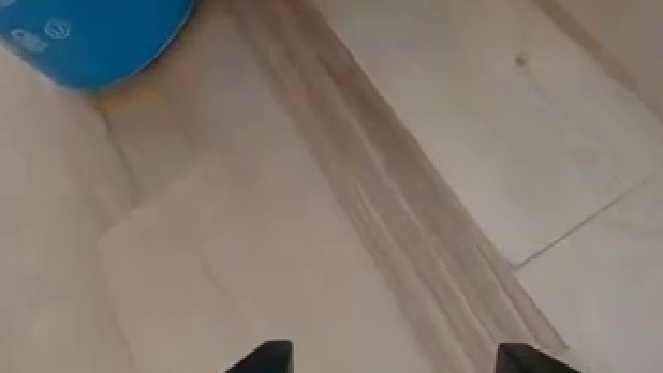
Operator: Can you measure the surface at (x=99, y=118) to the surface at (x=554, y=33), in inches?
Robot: around 5.4 in
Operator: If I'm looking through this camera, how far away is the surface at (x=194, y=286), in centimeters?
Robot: around 18.2 cm
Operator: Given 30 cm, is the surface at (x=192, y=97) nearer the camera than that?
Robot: yes
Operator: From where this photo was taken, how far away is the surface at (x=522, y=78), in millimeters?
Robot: around 168 mm
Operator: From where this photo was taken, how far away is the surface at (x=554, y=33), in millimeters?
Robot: around 170 mm
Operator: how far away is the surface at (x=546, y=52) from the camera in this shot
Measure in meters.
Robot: around 0.168 m
